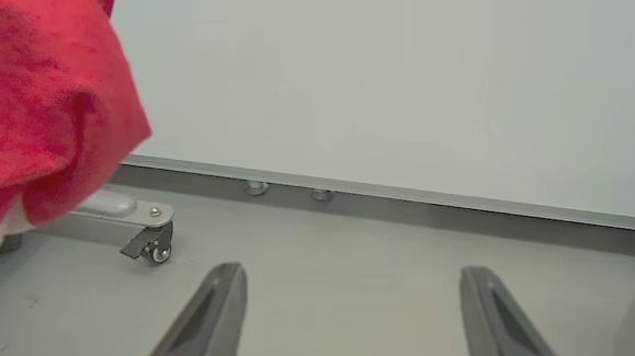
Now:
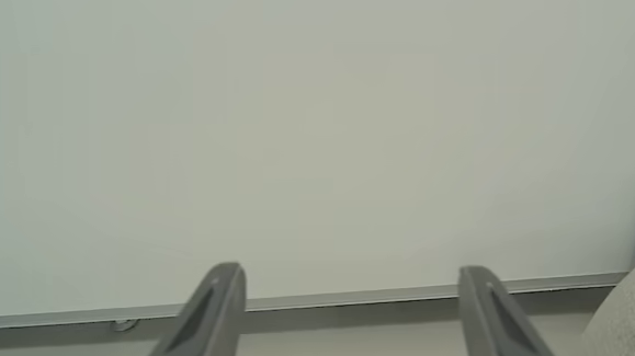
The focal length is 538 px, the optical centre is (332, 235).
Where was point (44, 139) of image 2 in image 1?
[250, 11]
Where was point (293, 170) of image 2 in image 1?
[447, 76]
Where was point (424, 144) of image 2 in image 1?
[566, 74]
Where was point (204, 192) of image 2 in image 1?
[366, 81]
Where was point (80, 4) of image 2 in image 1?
out of view
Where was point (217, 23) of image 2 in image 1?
out of view
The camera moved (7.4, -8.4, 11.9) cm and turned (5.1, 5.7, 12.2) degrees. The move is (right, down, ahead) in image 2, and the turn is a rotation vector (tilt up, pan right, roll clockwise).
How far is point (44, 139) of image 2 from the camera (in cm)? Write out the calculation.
Same point in image 1: (250, 11)
Lens distortion: small
With the camera's turn undone = (250, 11) rotated by (-5.1, -5.7, -12.2) degrees = (157, 88)
Parallax in x = 157 - 44 = 113 px
Pixels from centre = 157 - 332 = -175 px
Depth = (focal length * move right - pixels from centre * move ahead) / parallax = (538 * 7.4 - (-175) * 11.9) / 113 = (3981.2 - (-2082.5)) / 113 = 6063.7 / 113 = 53.7 cm
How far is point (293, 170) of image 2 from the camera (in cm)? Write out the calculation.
Same point in image 1: (447, 76)
Lens distortion: small
With the camera's turn undone = (447, 76) rotated by (-5.1, -5.7, -12.2) degrees = (361, 114)
Parallax in x = 361 - 293 = 68 px
Pixels from centre = 361 - 332 = 29 px
Depth = (focal length * move right - pixels from centre * move ahead) / parallax = (538 * 7.4 - 29 * 11.9) / 68 = (3981.2 - 345.1) / 68 = 3636.1 / 68 = 53.5 cm
